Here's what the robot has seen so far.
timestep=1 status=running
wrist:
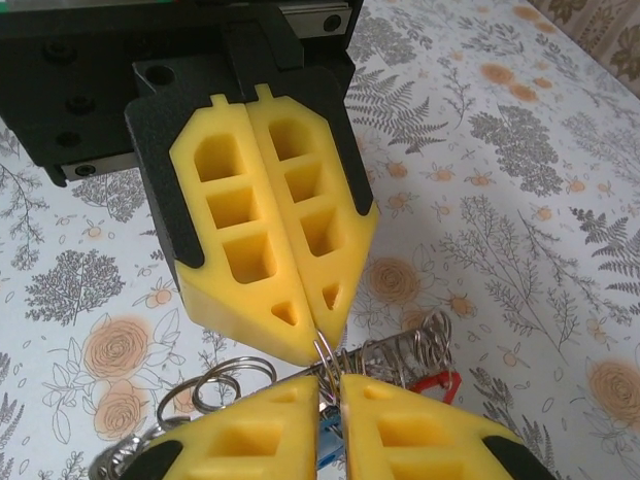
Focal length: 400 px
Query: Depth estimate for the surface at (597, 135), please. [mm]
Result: 427 mm or so.
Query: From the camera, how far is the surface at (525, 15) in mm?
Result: Somewhere near 570 mm.
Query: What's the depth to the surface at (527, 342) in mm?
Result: Approximately 285 mm.
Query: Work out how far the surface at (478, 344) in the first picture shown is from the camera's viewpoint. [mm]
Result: 281 mm or so.
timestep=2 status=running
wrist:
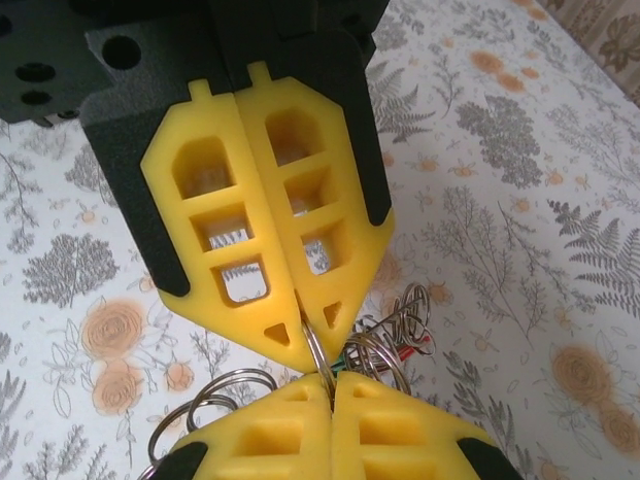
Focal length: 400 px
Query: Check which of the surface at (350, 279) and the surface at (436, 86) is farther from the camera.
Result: the surface at (436, 86)
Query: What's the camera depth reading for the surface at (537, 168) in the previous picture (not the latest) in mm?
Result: 389 mm or so.
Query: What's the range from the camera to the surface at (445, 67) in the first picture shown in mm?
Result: It's roughly 476 mm from the lens.
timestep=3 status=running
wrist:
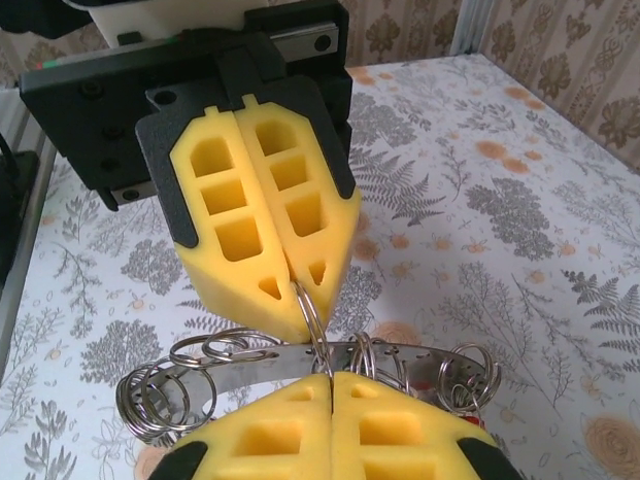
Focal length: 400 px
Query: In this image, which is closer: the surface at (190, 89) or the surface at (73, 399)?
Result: That's the surface at (190, 89).
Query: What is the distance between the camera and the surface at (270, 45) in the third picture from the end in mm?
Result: That's 99 mm.
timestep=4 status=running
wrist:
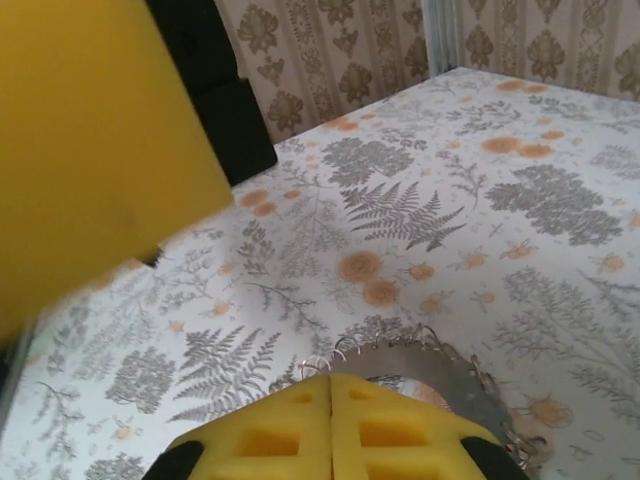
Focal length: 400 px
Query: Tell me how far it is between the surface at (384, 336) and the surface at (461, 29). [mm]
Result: I get 651 mm.
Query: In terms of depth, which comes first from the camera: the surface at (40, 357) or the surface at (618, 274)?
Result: Pretty sure it's the surface at (618, 274).
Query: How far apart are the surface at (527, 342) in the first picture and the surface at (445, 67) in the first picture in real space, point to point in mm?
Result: 339 mm or so.
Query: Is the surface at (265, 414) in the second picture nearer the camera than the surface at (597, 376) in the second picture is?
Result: yes
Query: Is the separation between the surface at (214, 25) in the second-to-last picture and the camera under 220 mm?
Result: yes
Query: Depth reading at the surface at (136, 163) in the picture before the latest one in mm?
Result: Roughly 140 mm from the viewpoint.
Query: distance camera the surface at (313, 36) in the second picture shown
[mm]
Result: The surface at (313, 36) in the second picture shown sits about 74 mm away.
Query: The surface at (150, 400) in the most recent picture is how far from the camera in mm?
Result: Looks like 308 mm.
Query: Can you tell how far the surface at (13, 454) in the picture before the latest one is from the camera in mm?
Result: About 277 mm from the camera.
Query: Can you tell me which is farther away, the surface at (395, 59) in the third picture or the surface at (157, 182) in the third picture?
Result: The farther one is the surface at (395, 59) in the third picture.
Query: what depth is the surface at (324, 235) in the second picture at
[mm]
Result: The depth is 91 mm.
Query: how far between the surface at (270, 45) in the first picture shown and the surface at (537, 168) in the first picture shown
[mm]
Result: 368 mm
